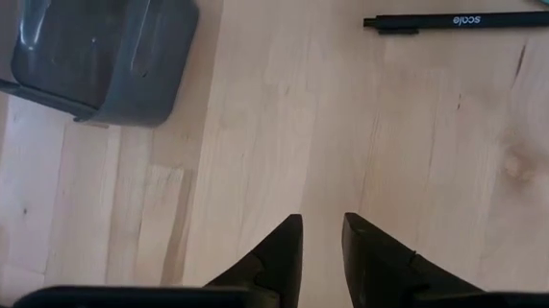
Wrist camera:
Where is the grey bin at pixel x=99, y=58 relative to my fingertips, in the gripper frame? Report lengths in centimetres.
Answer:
18.8 centimetres left, 6.1 centimetres up and 20.5 centimetres forward
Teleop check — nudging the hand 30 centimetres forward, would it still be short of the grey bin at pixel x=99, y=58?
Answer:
No
